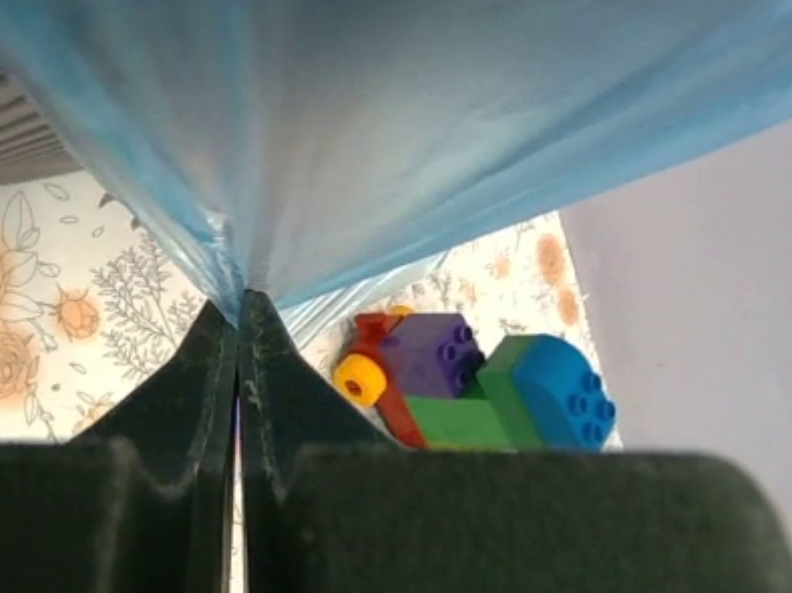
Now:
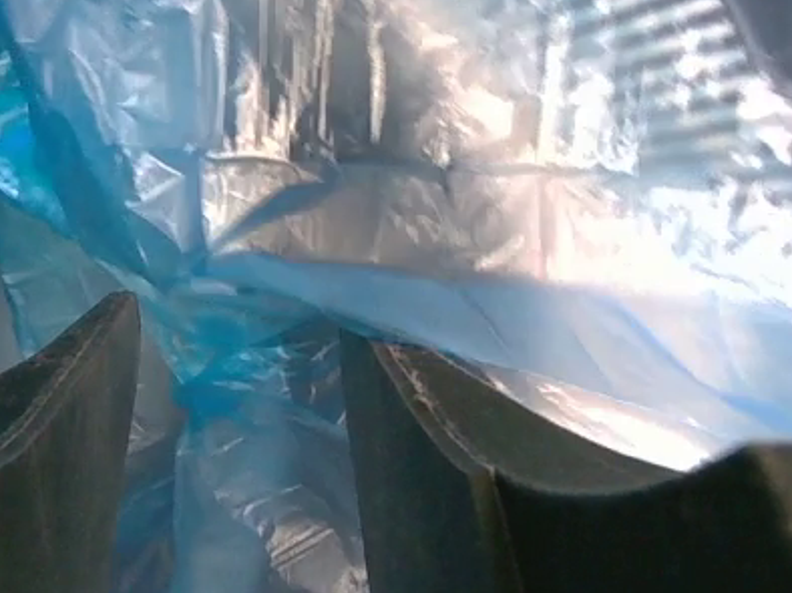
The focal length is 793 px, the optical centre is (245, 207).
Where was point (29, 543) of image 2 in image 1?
on the gripper
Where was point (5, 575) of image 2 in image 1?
on the gripper
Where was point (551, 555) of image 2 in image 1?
on the gripper
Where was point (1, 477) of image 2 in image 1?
on the gripper
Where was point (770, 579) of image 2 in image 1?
on the gripper
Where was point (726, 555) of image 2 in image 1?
on the gripper
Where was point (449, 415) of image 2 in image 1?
on the gripper
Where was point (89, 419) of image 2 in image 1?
on the gripper
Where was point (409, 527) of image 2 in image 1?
on the gripper
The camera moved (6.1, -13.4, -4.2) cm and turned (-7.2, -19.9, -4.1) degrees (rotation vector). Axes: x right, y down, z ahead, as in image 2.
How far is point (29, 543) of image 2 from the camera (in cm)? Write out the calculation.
Match in image 1: it moves with the camera, so can't triangulate
Estimated depth: about 7.7 cm
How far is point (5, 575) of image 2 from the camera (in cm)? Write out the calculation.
Match in image 1: it moves with the camera, so can't triangulate
Estimated depth: about 7.0 cm
